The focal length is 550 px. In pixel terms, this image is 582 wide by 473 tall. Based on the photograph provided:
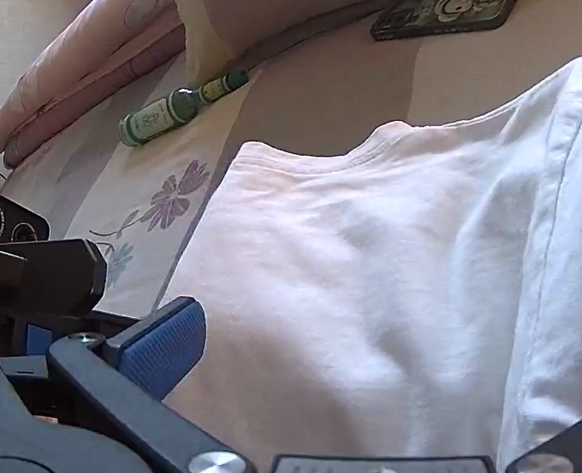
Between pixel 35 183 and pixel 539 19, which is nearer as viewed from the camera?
pixel 539 19

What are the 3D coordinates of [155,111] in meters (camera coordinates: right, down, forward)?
(-0.200, -0.175, 0.775)

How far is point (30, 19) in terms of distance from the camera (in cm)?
237.8

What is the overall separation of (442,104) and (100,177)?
628 mm

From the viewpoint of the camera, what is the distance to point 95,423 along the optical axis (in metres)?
0.077

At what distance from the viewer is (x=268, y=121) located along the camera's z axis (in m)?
0.580

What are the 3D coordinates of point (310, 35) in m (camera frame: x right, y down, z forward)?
(0.020, -0.246, 0.655)

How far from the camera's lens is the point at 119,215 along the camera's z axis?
2.329 ft

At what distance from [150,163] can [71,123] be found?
71.7cm

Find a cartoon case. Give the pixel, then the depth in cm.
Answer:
(449, 9), 47.6 cm

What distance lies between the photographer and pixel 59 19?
2.511 metres

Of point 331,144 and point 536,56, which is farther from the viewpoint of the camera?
point 331,144

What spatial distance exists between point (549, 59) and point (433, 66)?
114 mm

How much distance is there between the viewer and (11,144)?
1.553m

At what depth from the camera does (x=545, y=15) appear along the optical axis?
39.0 centimetres

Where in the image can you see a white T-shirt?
[402, 254]

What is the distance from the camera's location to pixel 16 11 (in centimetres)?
231.2

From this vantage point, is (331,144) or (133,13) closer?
(331,144)

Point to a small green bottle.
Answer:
[177,106]

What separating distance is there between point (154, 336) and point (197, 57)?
699 mm
